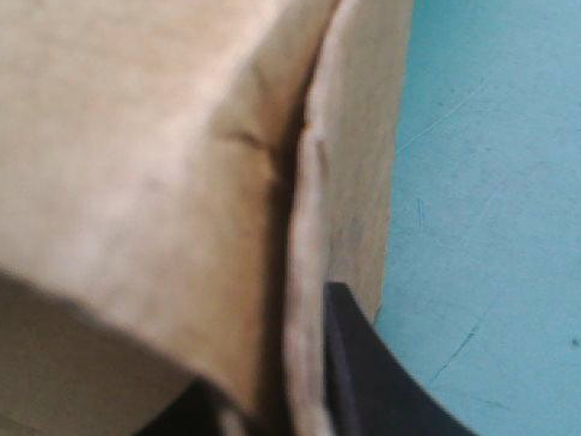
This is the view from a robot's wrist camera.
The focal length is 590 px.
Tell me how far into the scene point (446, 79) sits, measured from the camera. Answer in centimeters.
27.5
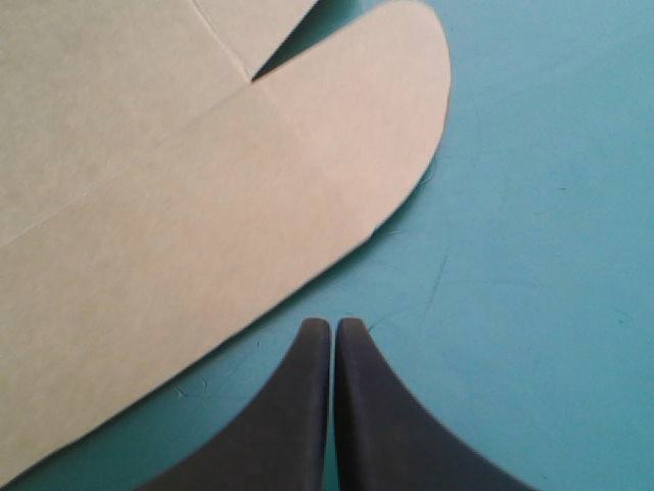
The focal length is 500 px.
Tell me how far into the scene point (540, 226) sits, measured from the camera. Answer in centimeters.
20.8
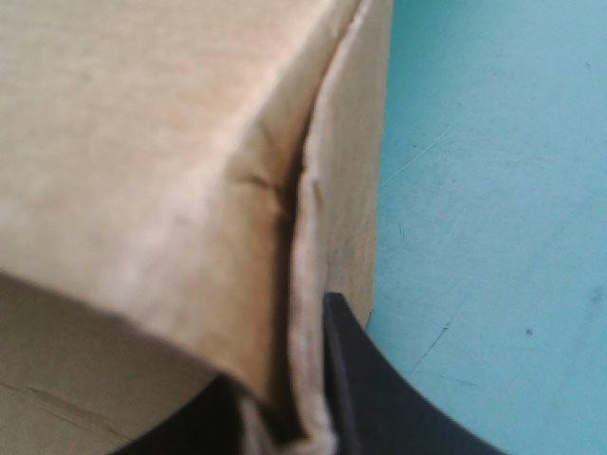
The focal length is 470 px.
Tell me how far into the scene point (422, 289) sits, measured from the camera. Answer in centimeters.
23.7
